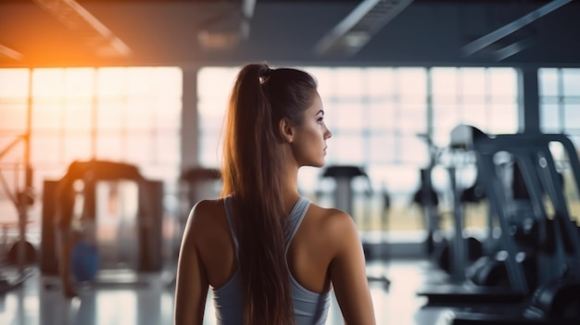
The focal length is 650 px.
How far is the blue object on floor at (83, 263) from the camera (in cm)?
537.1
